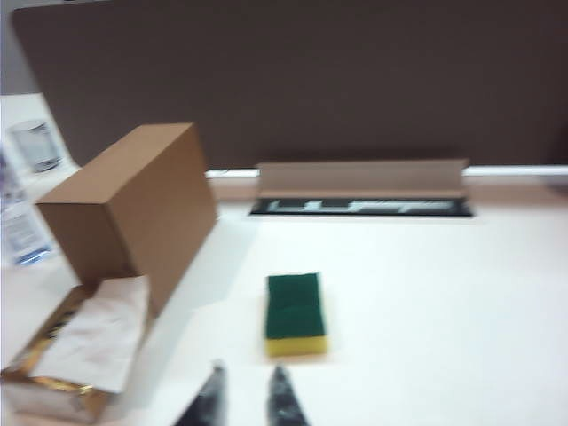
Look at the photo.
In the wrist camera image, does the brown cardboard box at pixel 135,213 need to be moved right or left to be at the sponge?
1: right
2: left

1: right

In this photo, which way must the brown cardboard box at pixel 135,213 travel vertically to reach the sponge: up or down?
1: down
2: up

1: down

